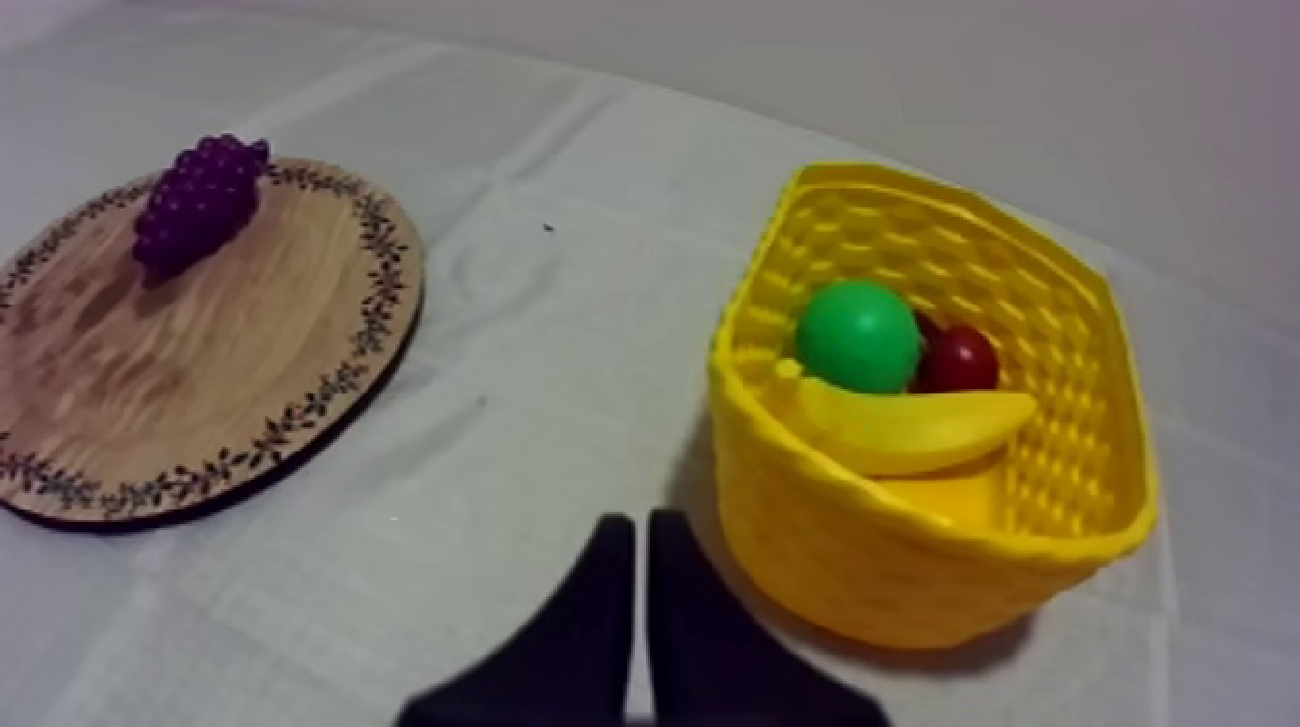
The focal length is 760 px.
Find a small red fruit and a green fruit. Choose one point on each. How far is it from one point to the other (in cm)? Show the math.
Small red fruit: pixel (958, 362), depth: about 38.0 cm
Green fruit: pixel (856, 333), depth: about 36.3 cm
Offset in the image plane: about 6.3 cm
Depth offset = 38.0 - 36.3 = 1.7 cm
Total distance = sqrt(offset in the image plane^2 + depth offset^2) = sqrt(6.3^2 + 1.7^2) = 6.5 cm
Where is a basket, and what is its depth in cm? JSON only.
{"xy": [910, 577], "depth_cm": 24.0}
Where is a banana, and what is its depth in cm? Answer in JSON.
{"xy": [917, 432], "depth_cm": 34.7}
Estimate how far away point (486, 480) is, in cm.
32.4
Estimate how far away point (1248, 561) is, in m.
0.355
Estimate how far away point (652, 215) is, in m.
0.493
